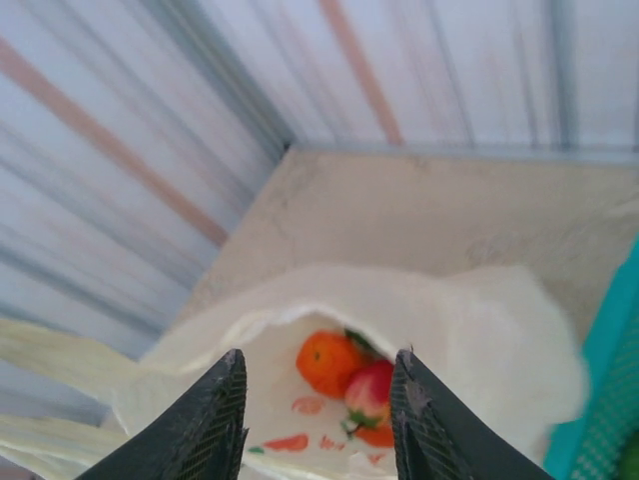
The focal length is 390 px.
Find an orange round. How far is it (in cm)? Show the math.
Position in the image: (329, 359)
Endpoints: (311, 386), (347, 338)
Apparent span = √((347 − 311)² + (386 − 338)²) = 60 px
Actual span ≈ 6.4 cm
Distance from the camera = focal length × actual span / apparent span = 390 × 6.4 / 60 = 41.6 cm
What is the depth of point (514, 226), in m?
0.470
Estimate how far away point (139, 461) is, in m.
0.057
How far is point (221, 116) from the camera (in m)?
0.785
